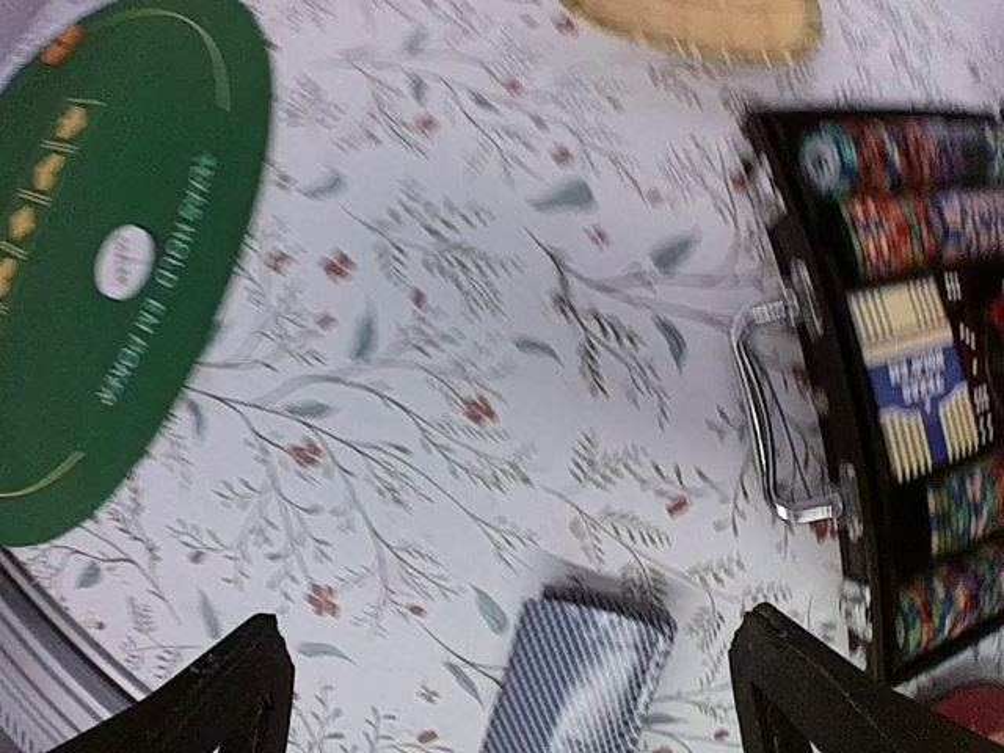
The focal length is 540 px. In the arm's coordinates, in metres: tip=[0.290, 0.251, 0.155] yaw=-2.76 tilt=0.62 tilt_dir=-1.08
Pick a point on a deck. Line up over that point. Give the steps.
Deck: pixel (576, 686)
Where the gripper would land: (537, 543)
Gap right in the picture ≈ 0.017 m
Gap up in the picture ≈ -0.061 m
Picture right, in the arm's axes = (cos(yaw), sin(yaw)) = (cos(-2.76), sin(-2.76)) = (-0.928, -0.372)
Picture up, in the arm's axes = (-sin(yaw), cos(yaw)) = (0.372, -0.928)
Move = gap right × picture right + gap up × picture up = 0.017 × (-0.928, -0.372) + (-0.061) × (0.372, -0.928) = (-0.038, 0.050) m
New position = tip + move = (0.290, 0.251) + (-0.038, 0.050) = (0.252, 0.301) m
Distance to move = √((-0.038)² + 0.050²) = 0.063 m
Lined up already (within 0.02 m)? 0.063 ≥ 0.02, so no
